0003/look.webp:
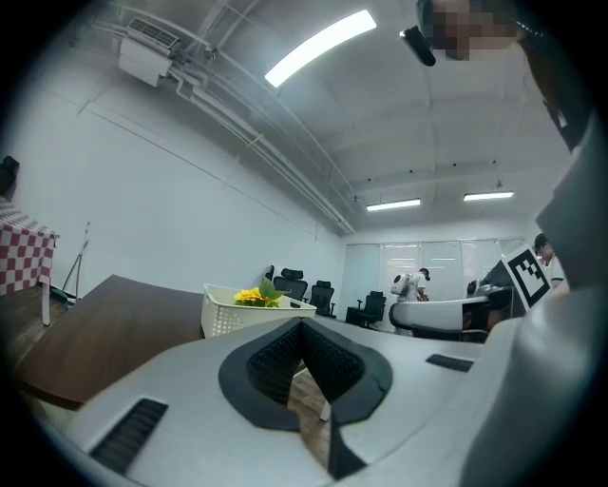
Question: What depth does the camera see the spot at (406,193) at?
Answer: roughly 3.21 meters

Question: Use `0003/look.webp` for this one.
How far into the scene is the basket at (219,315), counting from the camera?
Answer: roughly 0.27 meters

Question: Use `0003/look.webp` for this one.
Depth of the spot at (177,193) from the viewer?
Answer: roughly 1.41 meters

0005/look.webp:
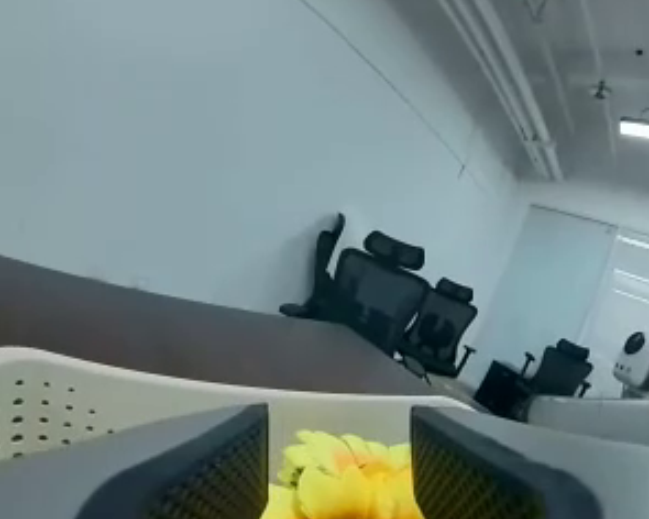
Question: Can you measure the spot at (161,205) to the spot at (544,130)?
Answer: roughly 3.08 meters

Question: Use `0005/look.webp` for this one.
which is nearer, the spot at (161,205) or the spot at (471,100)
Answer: the spot at (161,205)

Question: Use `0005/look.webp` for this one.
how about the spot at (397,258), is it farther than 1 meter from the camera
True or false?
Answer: true

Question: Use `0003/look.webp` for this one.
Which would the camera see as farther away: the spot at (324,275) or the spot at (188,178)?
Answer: the spot at (324,275)

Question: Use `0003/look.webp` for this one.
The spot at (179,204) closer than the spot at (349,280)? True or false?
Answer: true

